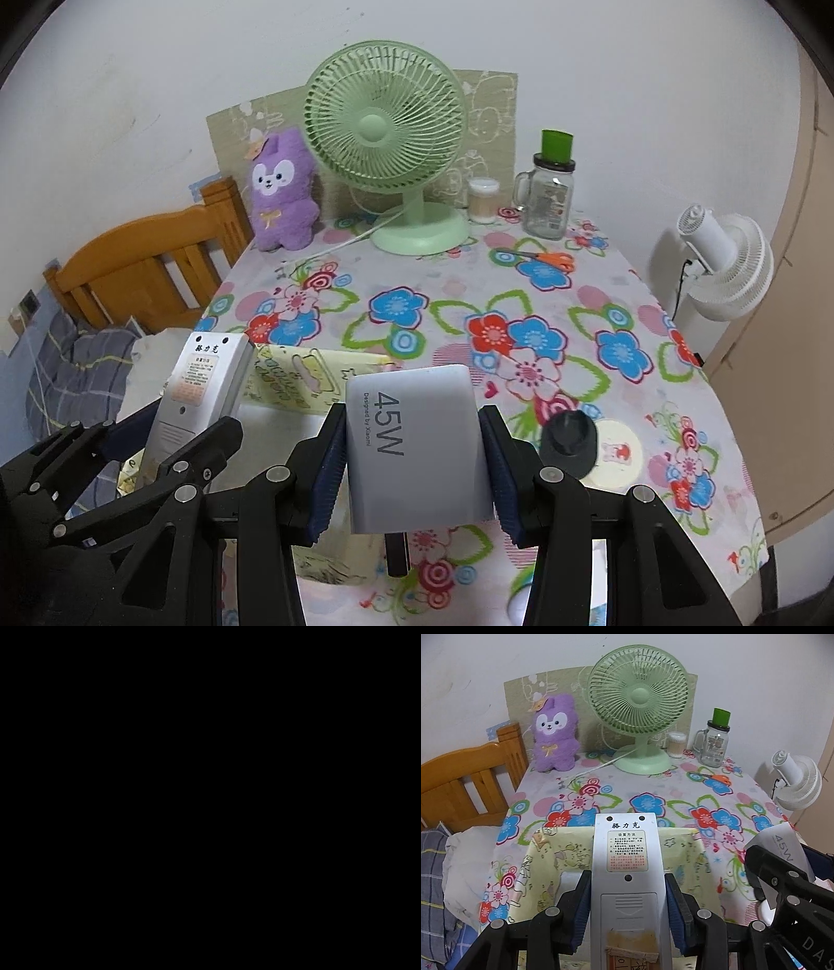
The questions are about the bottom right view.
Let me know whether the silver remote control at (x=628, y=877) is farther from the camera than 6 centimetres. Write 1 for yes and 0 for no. 1
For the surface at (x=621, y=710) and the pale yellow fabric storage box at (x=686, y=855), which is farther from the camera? the surface at (x=621, y=710)
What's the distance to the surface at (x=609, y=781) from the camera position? around 46.9 centimetres
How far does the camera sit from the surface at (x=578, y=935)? around 6.7 centimetres
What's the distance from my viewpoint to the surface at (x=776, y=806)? around 42.9 centimetres
